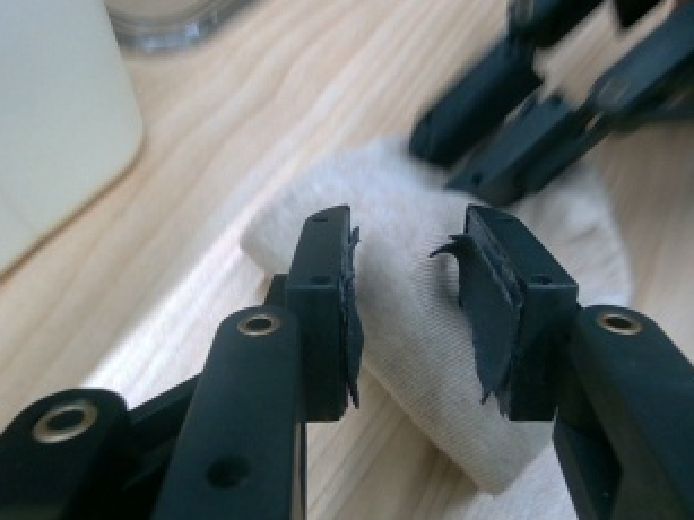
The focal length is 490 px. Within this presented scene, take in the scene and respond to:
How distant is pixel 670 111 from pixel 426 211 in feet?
0.205

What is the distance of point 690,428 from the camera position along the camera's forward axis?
50 mm

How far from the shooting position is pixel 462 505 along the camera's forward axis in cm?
11.2

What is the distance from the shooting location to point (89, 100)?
13.7cm

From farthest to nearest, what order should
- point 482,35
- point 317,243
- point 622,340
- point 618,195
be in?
1. point 482,35
2. point 618,195
3. point 317,243
4. point 622,340

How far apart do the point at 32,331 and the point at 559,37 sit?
0.163 metres

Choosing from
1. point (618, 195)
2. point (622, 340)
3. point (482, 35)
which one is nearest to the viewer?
point (622, 340)

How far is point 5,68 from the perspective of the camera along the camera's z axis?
0.368 ft

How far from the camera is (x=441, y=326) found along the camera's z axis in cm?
10.2

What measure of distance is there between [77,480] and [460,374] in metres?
0.072

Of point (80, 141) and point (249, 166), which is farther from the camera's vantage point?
point (249, 166)

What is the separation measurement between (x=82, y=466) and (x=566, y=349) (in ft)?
0.216

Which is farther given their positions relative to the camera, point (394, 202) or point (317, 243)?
point (394, 202)

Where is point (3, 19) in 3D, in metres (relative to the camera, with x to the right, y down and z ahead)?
(-0.073, -0.051, 0.106)

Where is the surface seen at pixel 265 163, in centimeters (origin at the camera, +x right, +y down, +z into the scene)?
(-2.8, -3.3, 17.0)

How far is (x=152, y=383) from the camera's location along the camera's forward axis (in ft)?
0.418

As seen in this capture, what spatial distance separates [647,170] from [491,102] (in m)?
0.082

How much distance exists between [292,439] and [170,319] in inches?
3.72

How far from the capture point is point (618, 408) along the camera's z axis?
0.055 m

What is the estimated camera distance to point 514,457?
10.3 cm

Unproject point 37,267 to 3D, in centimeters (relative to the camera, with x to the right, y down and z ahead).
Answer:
(-9.0, 0.2, 14.6)

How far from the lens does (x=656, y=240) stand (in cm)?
15.4

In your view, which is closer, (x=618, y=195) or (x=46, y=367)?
(x=46, y=367)
